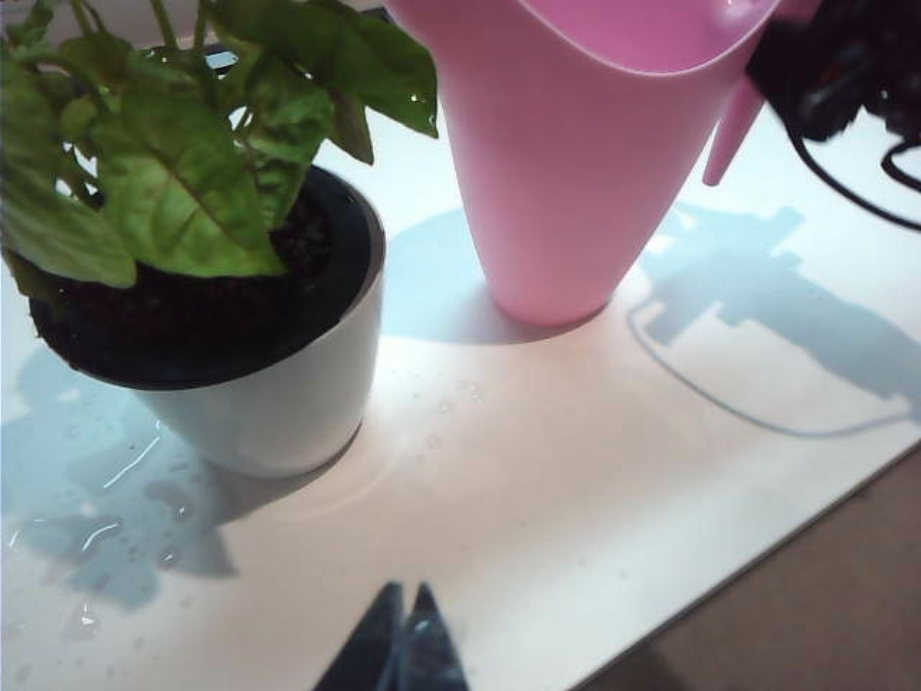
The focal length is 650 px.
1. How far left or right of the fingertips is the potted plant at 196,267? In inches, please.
left 2.4 inches
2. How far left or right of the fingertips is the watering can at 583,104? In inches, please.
right 2.0 inches
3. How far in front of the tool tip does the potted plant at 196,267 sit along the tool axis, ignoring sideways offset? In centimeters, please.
8.6 centimeters
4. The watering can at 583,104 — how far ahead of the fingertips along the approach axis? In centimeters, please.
20.0 centimeters
